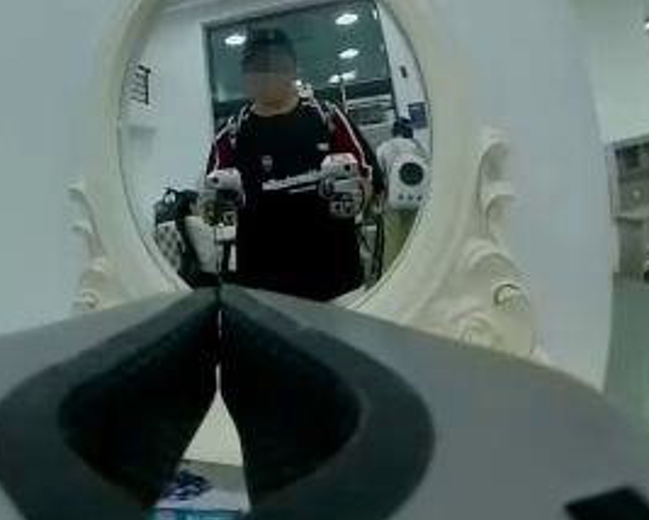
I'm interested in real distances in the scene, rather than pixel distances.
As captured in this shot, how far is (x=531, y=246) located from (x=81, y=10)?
77.6cm

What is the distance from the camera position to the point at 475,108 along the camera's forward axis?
42.9 cm

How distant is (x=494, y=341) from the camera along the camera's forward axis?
1.562 feet

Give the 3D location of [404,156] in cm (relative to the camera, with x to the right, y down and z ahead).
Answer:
(10.9, -12.9, 48.4)

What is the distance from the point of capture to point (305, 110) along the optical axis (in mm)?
482

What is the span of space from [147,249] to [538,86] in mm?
591

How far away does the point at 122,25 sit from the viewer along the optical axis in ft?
1.34

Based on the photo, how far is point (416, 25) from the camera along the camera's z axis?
0.41 meters

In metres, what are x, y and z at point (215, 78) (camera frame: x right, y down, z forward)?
(-0.154, -0.259, 0.474)

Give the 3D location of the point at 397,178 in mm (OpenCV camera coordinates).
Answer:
(98, -102, 493)

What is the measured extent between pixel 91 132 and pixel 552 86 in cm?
66.6

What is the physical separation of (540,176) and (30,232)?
797mm

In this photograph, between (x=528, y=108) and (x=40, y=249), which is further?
(x=40, y=249)

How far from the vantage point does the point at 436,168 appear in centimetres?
45.8

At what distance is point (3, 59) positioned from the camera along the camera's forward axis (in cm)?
45.9

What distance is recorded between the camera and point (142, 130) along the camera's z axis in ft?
1.61

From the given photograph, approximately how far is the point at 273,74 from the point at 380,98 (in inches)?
6.10

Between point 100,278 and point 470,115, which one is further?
point 100,278

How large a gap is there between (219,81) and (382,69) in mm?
237

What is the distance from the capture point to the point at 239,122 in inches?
19.35
